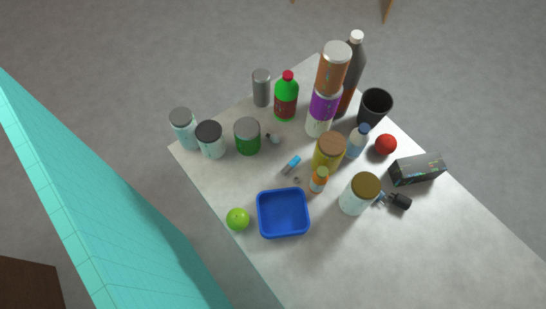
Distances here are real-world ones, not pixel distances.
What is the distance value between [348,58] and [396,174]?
37.8 centimetres

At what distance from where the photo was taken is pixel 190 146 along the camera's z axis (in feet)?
3.107

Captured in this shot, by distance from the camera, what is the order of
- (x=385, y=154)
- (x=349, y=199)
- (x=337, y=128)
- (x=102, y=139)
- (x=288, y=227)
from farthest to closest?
(x=102, y=139) > (x=337, y=128) > (x=385, y=154) > (x=288, y=227) > (x=349, y=199)

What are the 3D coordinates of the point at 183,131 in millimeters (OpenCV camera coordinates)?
(-237, -62, 865)

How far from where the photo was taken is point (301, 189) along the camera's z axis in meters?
0.892

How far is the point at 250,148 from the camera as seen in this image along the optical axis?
36.36 inches

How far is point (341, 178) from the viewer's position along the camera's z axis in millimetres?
948

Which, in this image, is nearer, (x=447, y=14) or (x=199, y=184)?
(x=199, y=184)

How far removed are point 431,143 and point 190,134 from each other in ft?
5.259

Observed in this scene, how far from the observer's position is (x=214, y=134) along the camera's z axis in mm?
877

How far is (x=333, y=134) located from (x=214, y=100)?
4.507ft

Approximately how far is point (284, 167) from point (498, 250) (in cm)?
60.8

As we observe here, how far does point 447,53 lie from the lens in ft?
7.488

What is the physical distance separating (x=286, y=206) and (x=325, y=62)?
404mm

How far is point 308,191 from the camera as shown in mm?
929

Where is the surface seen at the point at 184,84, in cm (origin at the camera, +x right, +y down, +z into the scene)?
(-57.5, -45.8, 212.9)

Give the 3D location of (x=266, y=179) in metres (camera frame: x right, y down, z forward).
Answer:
(-0.019, 0.071, 0.943)

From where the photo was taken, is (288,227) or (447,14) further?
(447,14)

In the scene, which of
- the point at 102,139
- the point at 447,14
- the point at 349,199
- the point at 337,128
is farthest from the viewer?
the point at 447,14

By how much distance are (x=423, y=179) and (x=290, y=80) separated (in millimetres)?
470

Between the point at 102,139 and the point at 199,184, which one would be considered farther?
the point at 102,139

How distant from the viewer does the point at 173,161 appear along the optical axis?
1.895 m

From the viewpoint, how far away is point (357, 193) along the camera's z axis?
772mm
